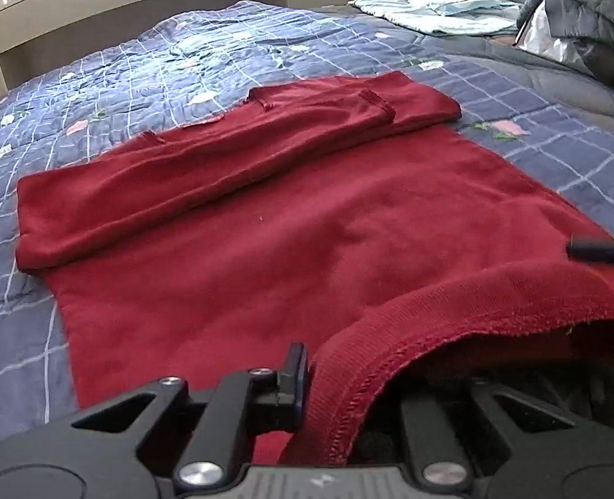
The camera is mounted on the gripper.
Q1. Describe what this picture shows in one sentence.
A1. A red long-sleeved top lies on a blue quilted bedspread with its sleeves folded across it, while a black gripper is at its bottom hem.

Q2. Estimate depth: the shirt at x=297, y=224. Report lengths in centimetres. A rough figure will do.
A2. 29 centimetres.

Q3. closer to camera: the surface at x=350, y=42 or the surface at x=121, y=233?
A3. The surface at x=121, y=233.

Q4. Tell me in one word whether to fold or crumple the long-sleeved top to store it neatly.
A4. Fold

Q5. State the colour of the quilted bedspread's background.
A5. Greyish blue

